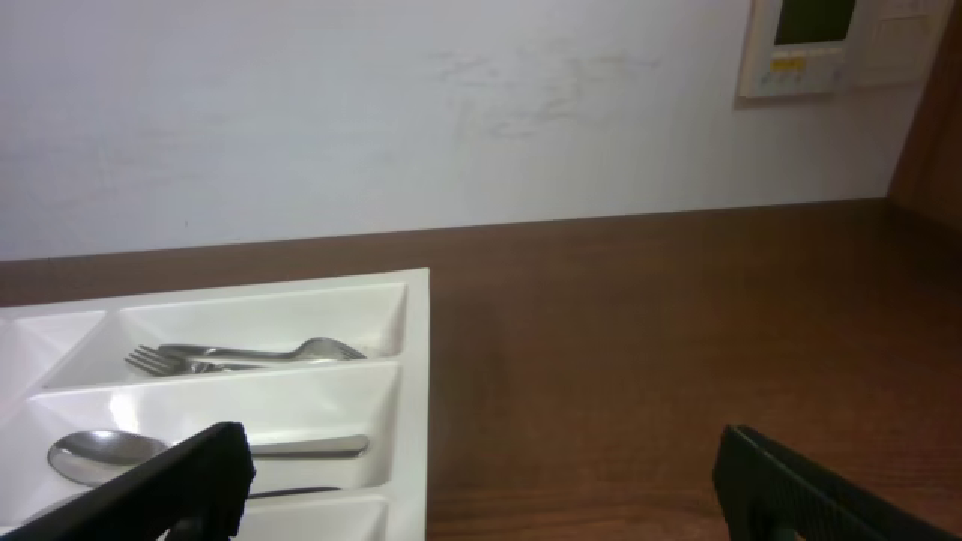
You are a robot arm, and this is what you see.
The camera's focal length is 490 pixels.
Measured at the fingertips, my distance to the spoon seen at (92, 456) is 33.1 centimeters.
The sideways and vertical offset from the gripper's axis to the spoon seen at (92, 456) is 24.3 centimeters left and 16.3 centimeters down.
